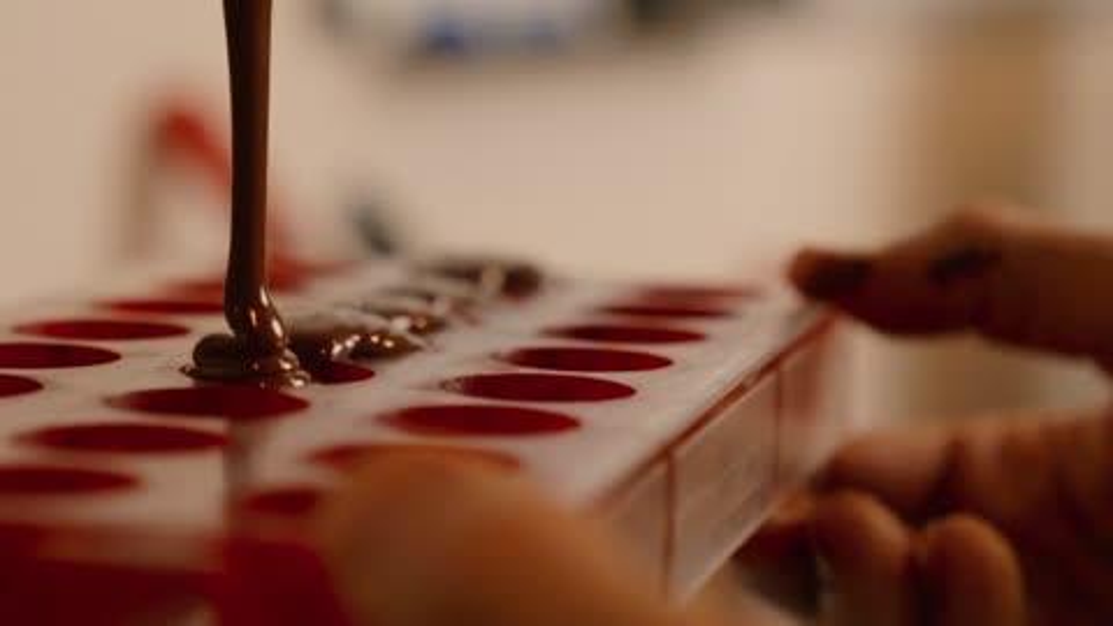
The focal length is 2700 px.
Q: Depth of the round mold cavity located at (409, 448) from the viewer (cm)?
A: about 36.8 cm
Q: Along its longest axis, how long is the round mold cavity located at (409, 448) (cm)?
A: about 2.9 cm
